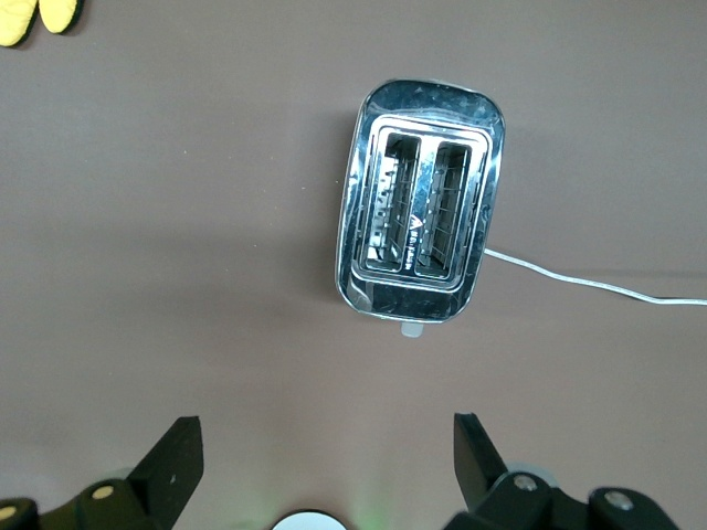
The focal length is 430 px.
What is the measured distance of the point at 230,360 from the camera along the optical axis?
659 millimetres

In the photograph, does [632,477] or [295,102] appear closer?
[295,102]

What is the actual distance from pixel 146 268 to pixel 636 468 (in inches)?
33.34

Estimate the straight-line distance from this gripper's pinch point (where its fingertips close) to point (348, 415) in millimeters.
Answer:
545

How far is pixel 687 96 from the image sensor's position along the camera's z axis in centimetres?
59.5

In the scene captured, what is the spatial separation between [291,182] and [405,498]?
54.5 centimetres

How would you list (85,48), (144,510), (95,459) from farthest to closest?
(95,459)
(85,48)
(144,510)

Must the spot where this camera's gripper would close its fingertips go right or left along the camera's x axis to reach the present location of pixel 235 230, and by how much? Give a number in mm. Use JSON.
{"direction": "left", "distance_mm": 164}

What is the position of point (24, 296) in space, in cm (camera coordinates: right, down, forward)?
(-49.6, 4.4, 63.3)

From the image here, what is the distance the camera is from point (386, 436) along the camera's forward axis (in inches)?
27.02

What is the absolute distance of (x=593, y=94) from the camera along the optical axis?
59.3 cm

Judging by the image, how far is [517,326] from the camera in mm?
654

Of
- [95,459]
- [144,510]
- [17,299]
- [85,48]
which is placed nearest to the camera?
[144,510]

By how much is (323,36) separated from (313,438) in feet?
1.965

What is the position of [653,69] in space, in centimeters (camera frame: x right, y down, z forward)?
(41.2, -27.5, 58.7)

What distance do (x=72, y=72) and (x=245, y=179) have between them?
0.892 ft

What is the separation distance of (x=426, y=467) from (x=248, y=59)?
0.678 m

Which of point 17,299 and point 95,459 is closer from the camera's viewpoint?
point 17,299

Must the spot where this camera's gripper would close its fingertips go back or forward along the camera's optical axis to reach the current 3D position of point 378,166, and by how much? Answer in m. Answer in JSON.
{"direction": "forward", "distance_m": 0.269}

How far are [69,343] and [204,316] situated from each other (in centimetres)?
21.6

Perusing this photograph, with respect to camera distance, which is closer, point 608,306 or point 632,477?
point 608,306

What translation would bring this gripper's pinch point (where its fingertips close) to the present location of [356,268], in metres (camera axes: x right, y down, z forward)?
(0.011, -0.058, 0.287)

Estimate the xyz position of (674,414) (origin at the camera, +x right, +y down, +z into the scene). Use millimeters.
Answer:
(514, 239, 684)

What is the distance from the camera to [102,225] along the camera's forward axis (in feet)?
2.017

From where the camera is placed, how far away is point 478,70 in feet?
1.918

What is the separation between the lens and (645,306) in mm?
650

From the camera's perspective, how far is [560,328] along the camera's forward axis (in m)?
0.655
